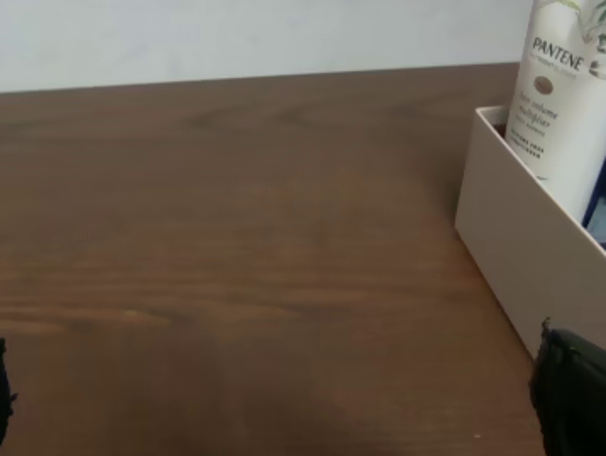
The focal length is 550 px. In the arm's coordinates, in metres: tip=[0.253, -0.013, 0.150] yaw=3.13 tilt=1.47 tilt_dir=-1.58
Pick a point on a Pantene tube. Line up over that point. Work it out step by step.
Pantene tube: pixel (591, 31)
Going straight down, the gripper lands: below the image
Gap right in the image ≈ 0.151 m
Gap up in the image ≈ 0.178 m
Image right, in the arm's axes = (cos(yaw), sin(yaw)) = (cos(3.13), sin(3.13)) = (-1.000, 0.012)
Image up, in the arm's axes = (-sin(yaw), cos(yaw)) = (-0.012, -1.000)
Move = gap right * image right + gap up * image up = 0.151 * (-1.000, 0.012) + 0.178 * (-0.012, -1.000) = (-0.153, -0.176) m
Target = tip + move = (0.253, -0.013) + (-0.153, -0.176) = (0.100, -0.189) m
Distance to move = sqrt((-0.153)^2 + (-0.176)^2) = 0.233 m
Lined up to begin with (within 0.02 m)? 0.233 >= 0.02, so no
